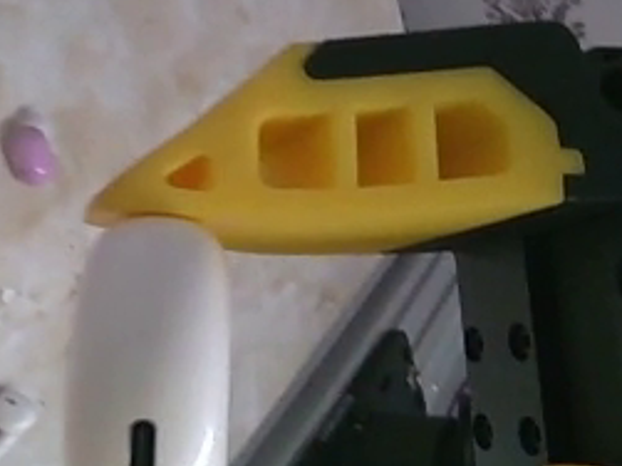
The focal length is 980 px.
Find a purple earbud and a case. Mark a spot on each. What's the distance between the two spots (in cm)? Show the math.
Purple earbud: at (30, 149), depth ~ 36.9 cm
Case: at (152, 405), depth ~ 11.1 cm
Gap across the image ~ 7.2 cm
Depth gap = 36.9 - 11.1 = 25.8 cm
Straight-line distance = sqrt(gap across the image**2 + depth gap**2) = sqrt(7.2**2 + 25.8**2) = 26.8 cm
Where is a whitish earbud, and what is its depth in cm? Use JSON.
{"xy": [1, 425], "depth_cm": 35.4}
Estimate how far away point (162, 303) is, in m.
0.12
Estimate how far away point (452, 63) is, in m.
0.13
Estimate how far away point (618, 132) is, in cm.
13.5
